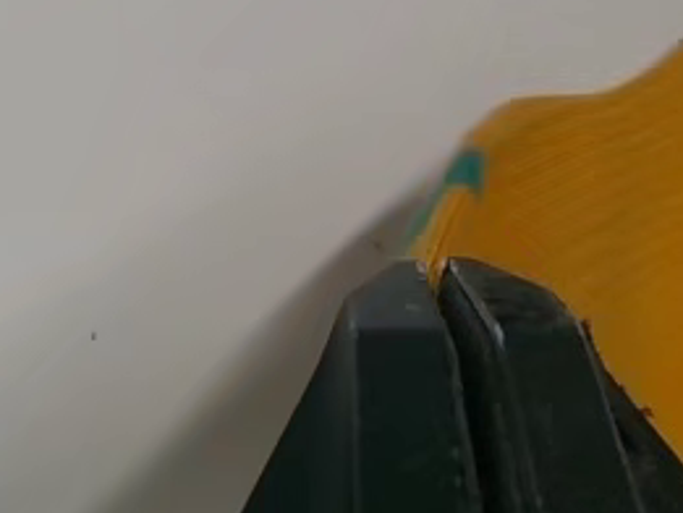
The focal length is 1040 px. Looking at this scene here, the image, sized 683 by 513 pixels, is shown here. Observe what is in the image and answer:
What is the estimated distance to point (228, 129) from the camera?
0.206 metres

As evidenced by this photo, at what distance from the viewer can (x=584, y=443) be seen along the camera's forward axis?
0.068m

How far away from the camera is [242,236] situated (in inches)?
7.55

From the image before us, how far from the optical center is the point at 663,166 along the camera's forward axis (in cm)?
20.3

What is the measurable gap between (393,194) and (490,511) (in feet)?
0.467

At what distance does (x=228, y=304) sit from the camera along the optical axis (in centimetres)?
18.3

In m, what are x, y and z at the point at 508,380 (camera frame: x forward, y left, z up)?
(0.071, -0.011, -0.008)

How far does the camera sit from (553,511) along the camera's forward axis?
6.2 cm

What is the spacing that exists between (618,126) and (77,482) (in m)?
0.122

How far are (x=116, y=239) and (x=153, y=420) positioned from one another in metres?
0.036

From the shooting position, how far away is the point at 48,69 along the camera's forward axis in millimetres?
204

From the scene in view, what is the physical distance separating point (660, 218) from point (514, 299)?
12.3 centimetres

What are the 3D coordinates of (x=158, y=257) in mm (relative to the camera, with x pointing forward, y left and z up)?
(185, 33, 0)

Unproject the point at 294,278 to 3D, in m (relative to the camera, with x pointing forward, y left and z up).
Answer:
(0.189, 0.009, -0.004)

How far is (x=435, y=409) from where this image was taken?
0.227 ft

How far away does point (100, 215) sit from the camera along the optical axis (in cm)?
18.7

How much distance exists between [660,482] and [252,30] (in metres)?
0.174
